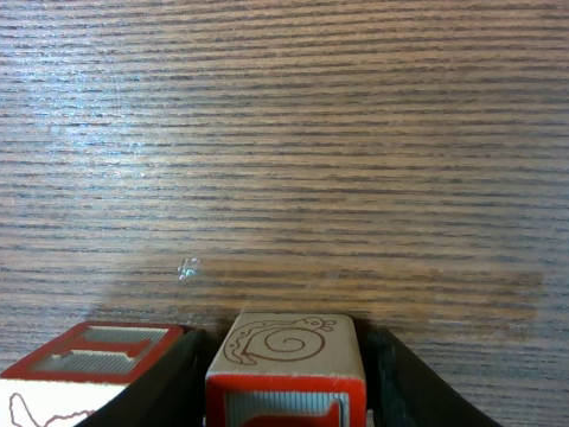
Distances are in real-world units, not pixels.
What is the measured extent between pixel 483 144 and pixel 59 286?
0.116 metres

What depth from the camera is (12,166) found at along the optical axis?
103 mm

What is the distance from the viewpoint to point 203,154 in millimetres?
98

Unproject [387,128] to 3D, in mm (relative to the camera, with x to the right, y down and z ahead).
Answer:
(25, -21, 93)

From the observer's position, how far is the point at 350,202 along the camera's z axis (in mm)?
96

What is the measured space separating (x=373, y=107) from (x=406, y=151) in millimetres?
13

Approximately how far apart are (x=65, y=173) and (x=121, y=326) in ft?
0.141

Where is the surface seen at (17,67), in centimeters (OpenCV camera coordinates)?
(-6.9, -3.8, 10.0)

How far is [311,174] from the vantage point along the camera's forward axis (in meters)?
0.096

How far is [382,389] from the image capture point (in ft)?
0.264

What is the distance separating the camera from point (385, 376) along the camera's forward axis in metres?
0.078

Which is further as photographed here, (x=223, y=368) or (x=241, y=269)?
(x=241, y=269)

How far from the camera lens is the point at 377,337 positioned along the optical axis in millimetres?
90

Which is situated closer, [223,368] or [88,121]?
[223,368]

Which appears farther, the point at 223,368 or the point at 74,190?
the point at 74,190

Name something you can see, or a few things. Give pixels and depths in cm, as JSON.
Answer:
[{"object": "red-trimmed snail cube", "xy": [286, 342], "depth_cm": 8.5}]

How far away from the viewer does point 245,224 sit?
0.324 ft

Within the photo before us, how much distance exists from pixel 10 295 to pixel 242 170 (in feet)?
0.244
